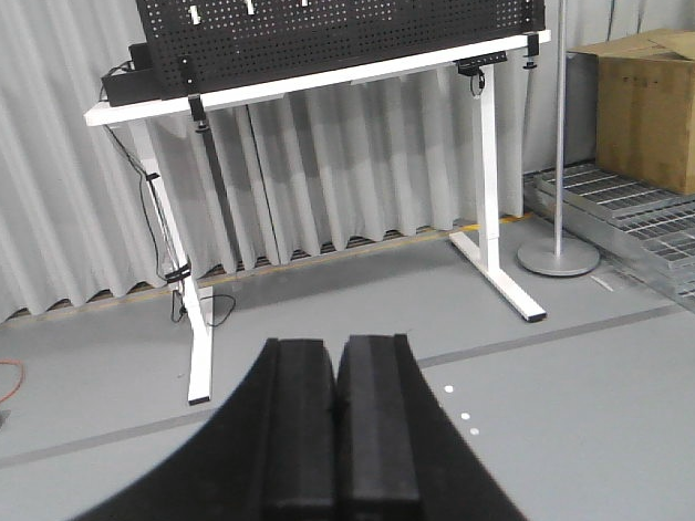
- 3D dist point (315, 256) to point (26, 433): 1.16m
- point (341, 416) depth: 0.10m
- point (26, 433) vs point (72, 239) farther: point (72, 239)
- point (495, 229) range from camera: 1.88m
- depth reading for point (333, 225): 2.21m
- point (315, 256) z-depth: 2.25m
